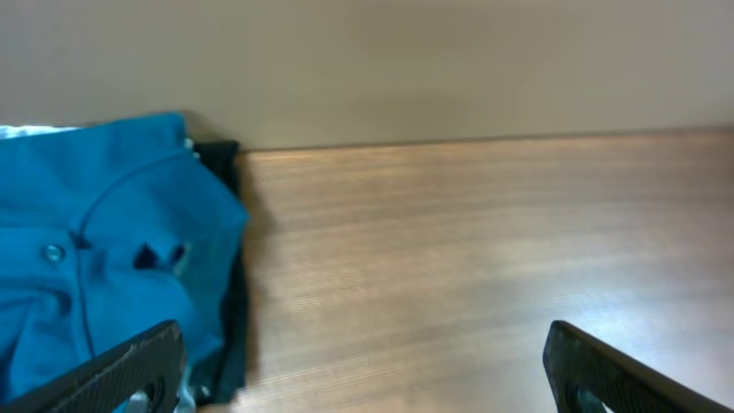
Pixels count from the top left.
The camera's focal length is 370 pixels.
How does the arm need to move the fingertips, in the gripper frame, to reach the black garment at <218, 373>? Roughly is fine. Use a full sentence.
Answer:
The hand-frame displacement from the fingertips to the black garment at <218, 373> is 0.13 meters to the left, 0.20 meters down and 0.15 meters forward.
Sideways move to line up with the blue cloth at <123, 219>, please. Roughly is fine. Use a full sentence.
Answer:
The left/right displacement of the blue cloth at <123, 219> relative to the tool tip is 0.18 meters to the left.
Ignoring left-right and up-down, how far ahead of the fingers along the gripper's pointing direction is the blue cloth at <123, 219>? Roughly is fine. Use a full sentence.
Answer:
The remaining forward travel before the fingers are even with the blue cloth at <123, 219> is 0.16 meters.
